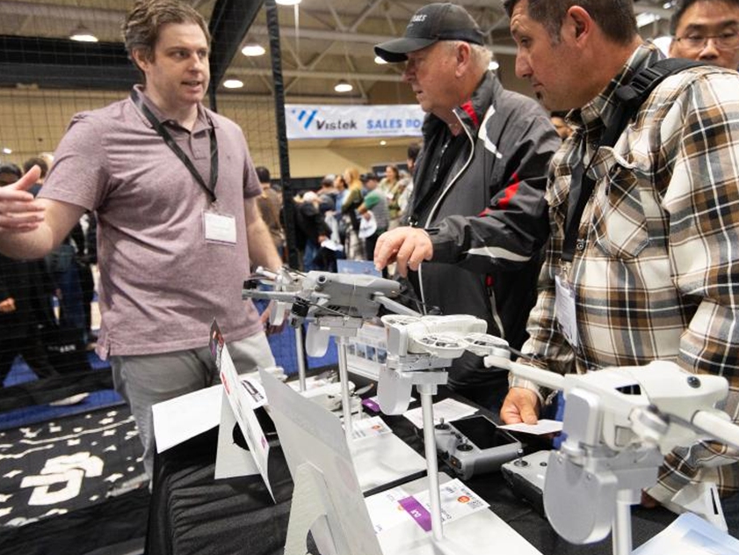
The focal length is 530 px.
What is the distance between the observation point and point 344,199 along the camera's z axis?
6.27m

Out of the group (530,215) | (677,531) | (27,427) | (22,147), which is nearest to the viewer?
(677,531)

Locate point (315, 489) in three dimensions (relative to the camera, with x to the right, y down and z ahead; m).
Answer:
(-0.06, 0.23, 0.57)

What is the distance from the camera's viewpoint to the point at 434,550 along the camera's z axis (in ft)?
2.10

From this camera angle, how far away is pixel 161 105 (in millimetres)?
1398

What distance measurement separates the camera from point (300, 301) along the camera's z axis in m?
0.83

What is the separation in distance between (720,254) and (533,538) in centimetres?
42

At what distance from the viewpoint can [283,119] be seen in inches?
85.8

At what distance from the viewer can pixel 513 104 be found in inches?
54.9

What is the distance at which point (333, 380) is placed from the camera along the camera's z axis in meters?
1.33

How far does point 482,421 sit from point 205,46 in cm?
116

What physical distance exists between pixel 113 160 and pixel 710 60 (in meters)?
1.53

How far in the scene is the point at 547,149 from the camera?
51.5 inches

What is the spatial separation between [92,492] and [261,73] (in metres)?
3.18

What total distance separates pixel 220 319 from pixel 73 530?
3.60ft

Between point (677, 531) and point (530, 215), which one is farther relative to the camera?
point (530, 215)

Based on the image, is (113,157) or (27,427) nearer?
(113,157)

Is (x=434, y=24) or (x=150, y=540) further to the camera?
(x=434, y=24)

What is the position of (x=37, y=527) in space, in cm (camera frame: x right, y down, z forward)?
(-117, 88, 179)

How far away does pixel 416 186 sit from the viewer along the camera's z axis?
1.59m

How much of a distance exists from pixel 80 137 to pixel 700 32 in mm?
1590

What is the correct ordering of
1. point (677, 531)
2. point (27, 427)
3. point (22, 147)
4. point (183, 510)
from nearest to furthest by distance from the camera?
point (677, 531), point (183, 510), point (27, 427), point (22, 147)

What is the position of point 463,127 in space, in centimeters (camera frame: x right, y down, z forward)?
(25, -40, 144)
